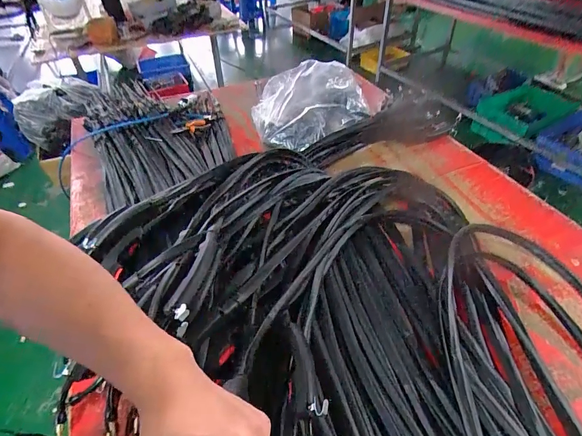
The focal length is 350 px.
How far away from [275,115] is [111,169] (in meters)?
0.556

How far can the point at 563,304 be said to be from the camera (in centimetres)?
75.6

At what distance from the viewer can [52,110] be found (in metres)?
1.518

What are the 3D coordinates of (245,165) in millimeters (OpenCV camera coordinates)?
(-126, -145, 954)

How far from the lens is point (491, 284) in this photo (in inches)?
29.95

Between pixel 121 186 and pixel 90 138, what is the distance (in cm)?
32.9

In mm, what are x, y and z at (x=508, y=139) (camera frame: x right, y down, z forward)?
(1499, -538, 2392)

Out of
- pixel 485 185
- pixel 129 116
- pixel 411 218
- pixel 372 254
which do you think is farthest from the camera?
pixel 129 116

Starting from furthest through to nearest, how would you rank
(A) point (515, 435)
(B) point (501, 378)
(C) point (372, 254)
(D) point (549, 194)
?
(D) point (549, 194) > (C) point (372, 254) > (B) point (501, 378) > (A) point (515, 435)

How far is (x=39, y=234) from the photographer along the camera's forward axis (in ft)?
1.113

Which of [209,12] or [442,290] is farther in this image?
[209,12]

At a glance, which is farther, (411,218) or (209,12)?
(209,12)

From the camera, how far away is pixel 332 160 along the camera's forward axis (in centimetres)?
112.4

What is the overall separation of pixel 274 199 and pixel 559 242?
735 millimetres

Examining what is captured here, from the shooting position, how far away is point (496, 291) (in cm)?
75.3

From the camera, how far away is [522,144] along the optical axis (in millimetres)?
2319

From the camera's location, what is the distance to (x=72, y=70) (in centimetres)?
211.1

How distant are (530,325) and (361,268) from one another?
355 millimetres

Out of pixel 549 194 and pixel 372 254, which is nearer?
pixel 372 254

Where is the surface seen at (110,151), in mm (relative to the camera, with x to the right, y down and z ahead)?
(-598, -220, 1150)

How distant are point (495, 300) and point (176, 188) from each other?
80.1cm

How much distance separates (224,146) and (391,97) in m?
0.717

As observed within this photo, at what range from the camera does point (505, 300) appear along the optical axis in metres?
0.743
